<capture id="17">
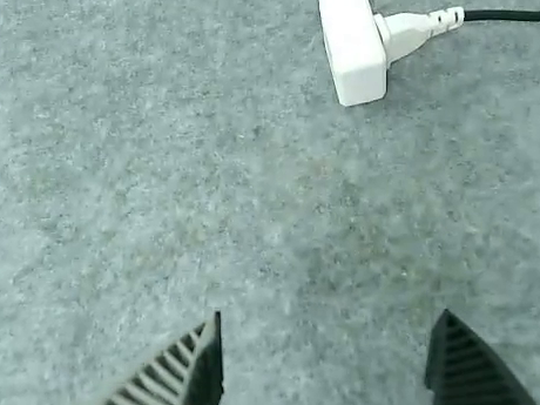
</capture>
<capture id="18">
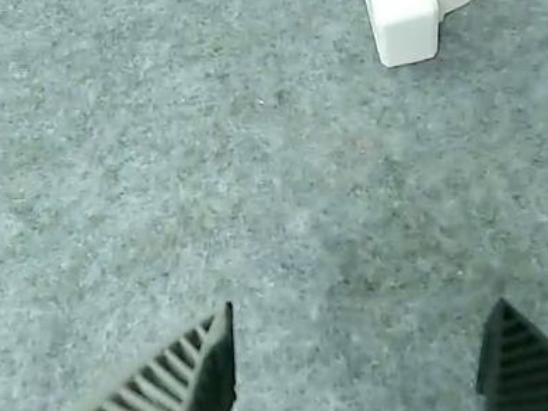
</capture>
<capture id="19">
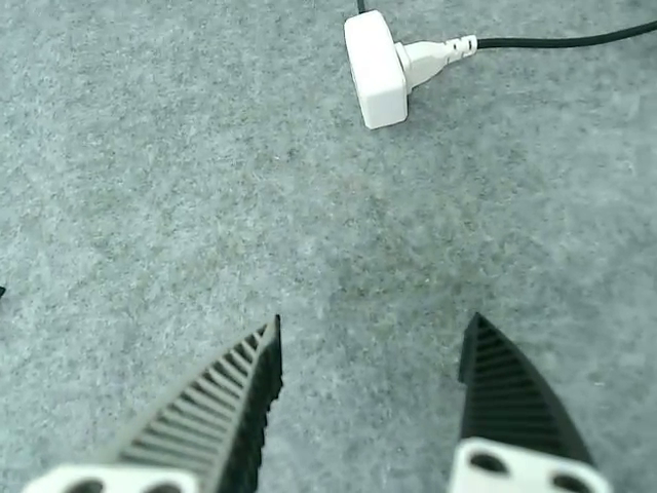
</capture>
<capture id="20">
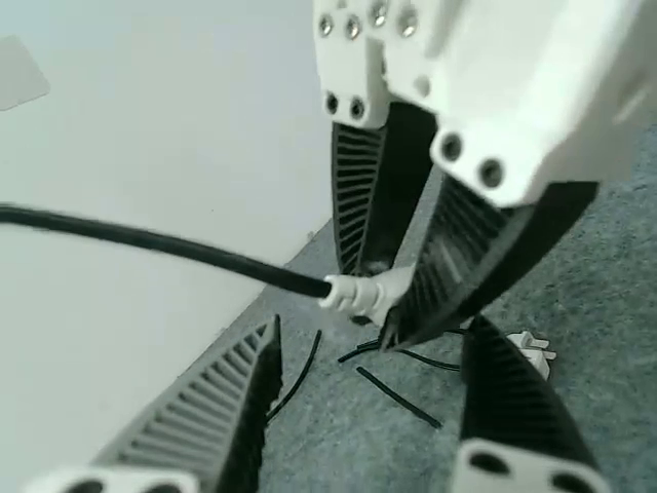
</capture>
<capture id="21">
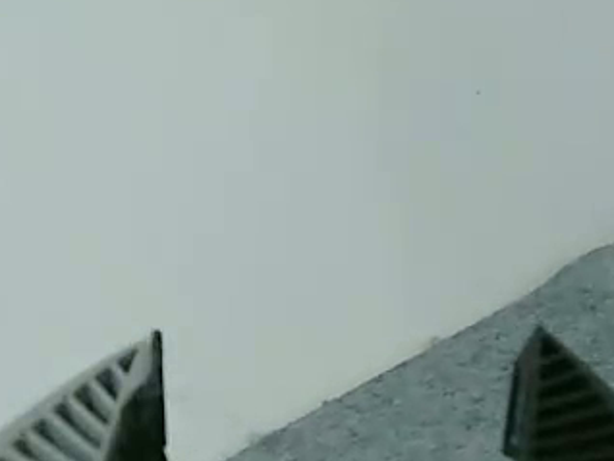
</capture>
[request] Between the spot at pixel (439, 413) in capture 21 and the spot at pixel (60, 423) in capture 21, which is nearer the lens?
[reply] The spot at pixel (60, 423) in capture 21, I think.
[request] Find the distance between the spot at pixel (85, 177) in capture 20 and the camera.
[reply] About 474 mm from the camera.
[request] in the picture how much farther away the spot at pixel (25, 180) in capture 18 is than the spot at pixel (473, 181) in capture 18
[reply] Just about 35 mm.
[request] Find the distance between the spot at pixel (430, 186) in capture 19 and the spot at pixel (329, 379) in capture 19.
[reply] Looks like 98 mm.
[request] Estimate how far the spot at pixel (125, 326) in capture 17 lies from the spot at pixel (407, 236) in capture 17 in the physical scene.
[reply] 125 mm or so.
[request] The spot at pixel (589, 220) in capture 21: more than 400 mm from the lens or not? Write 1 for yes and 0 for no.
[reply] 1
